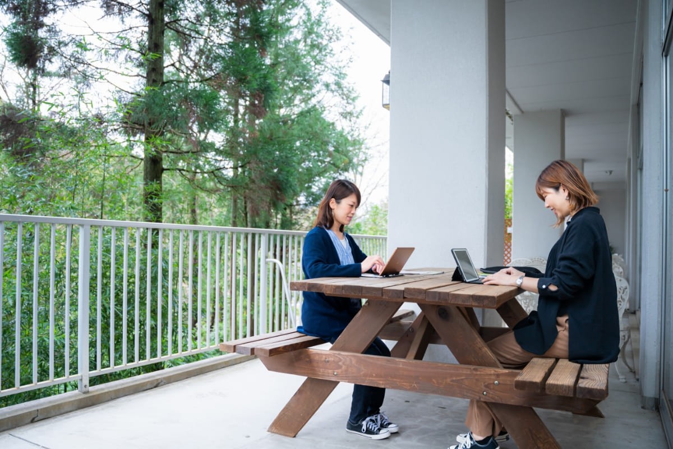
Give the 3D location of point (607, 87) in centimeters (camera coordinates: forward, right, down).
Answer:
(732, 352, -178)

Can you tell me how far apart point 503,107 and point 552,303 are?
7.18 feet

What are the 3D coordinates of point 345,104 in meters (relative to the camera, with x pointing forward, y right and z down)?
(14.56, 0.23, -3.10)

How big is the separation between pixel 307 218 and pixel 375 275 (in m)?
8.97

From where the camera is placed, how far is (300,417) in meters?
2.79

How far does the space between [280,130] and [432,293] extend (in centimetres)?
941

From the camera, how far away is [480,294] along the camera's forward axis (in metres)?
2.21

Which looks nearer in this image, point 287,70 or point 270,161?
point 270,161

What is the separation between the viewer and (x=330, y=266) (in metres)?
2.92

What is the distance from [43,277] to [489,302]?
10.4 ft

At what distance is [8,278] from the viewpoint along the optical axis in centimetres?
414

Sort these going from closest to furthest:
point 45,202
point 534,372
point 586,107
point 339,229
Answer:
point 534,372 < point 339,229 < point 45,202 < point 586,107

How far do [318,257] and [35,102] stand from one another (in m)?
6.78

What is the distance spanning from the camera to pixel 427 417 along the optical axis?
312cm

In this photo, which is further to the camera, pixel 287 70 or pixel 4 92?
pixel 287 70

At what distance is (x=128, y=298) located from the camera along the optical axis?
4559 mm

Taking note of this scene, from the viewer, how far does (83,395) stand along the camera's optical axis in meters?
3.19

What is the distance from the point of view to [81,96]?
22.7ft

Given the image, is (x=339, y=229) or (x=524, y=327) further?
(x=339, y=229)

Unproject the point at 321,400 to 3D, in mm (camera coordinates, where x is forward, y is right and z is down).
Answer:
(2779, -73, 869)

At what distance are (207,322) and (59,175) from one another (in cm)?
363

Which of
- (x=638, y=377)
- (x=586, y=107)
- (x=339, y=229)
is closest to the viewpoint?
(x=339, y=229)

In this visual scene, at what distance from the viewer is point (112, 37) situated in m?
8.72
